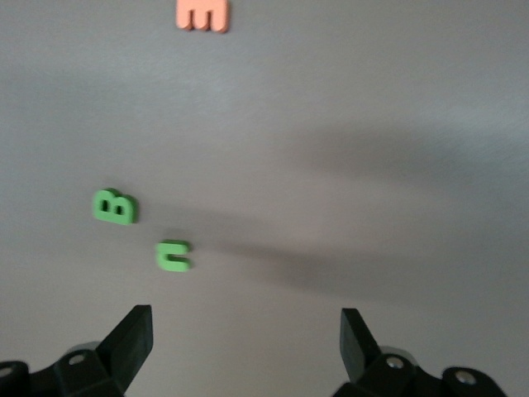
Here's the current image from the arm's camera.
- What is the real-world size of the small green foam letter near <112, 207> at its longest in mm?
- ~35 millimeters
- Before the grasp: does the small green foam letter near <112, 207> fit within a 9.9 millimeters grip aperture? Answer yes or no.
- no
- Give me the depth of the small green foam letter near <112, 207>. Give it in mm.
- ~245 millimeters
